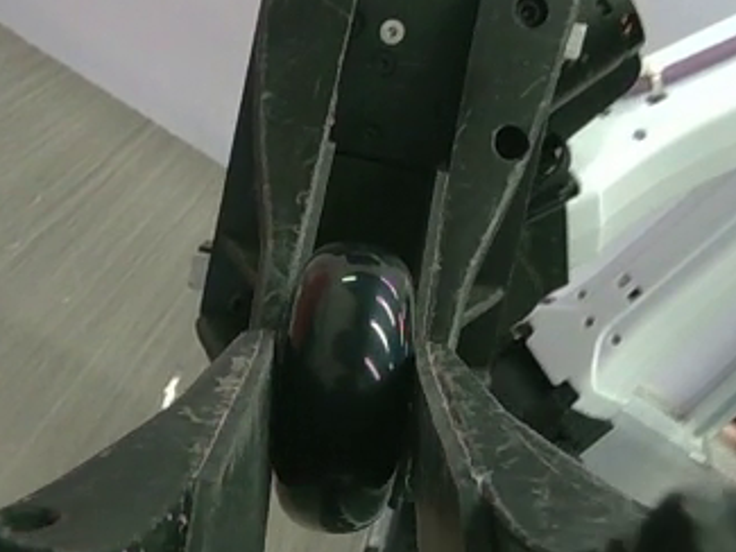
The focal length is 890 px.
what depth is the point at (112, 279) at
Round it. 60 centimeters
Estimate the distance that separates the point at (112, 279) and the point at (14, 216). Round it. 8 centimeters
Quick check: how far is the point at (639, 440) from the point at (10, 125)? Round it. 60 centimeters
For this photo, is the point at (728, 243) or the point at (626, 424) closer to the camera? The point at (728, 243)
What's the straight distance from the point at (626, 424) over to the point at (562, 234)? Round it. 51 centimeters
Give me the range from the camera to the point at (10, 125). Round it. 67 centimeters
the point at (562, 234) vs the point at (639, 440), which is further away The point at (639, 440)
